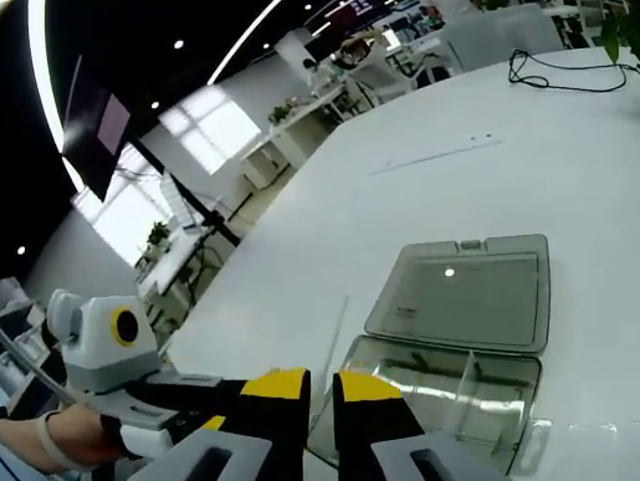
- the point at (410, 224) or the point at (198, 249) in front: The point at (410, 224)
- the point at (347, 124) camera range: 109cm
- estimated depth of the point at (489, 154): 35cm
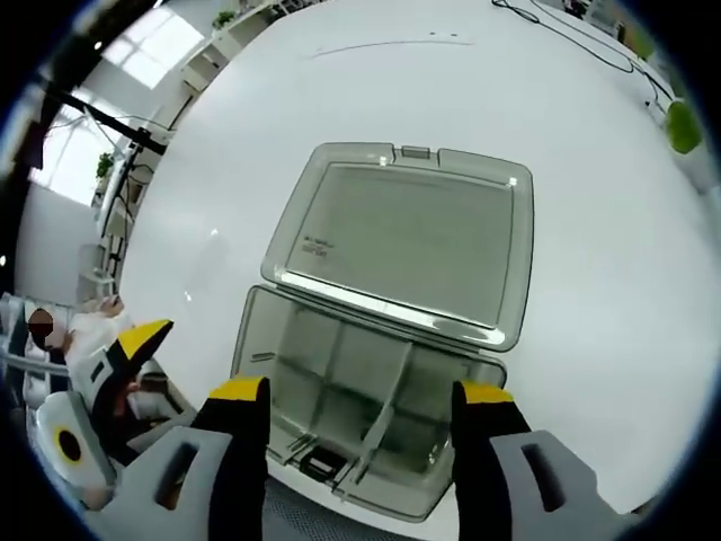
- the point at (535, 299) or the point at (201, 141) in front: The point at (535, 299)
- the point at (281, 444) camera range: 13cm
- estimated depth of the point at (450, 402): 13cm
